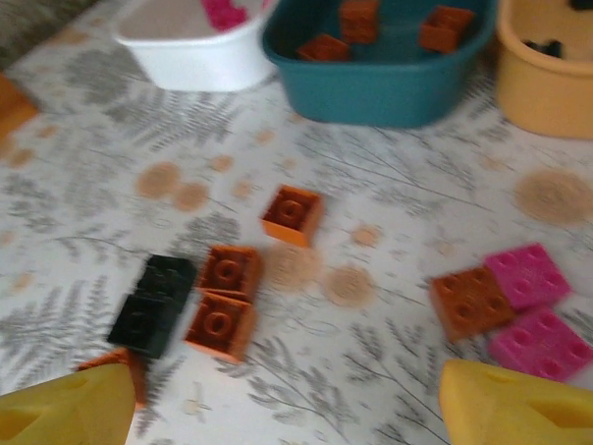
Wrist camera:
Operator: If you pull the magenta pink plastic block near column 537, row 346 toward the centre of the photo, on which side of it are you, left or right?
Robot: left
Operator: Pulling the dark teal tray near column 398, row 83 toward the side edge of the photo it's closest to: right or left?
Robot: right
